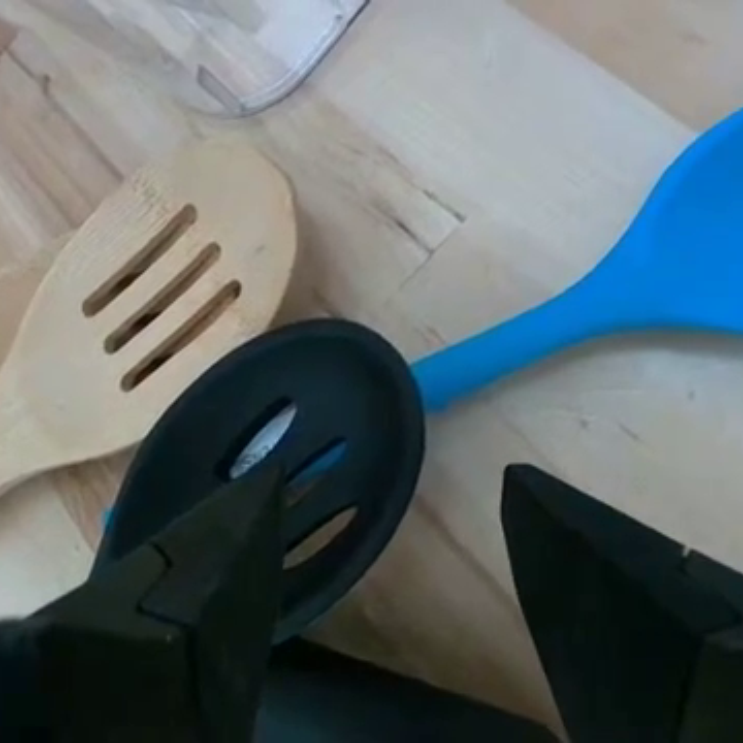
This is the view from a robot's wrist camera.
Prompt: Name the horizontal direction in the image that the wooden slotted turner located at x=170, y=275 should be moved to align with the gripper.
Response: right

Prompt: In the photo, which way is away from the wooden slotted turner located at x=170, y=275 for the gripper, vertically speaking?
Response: down

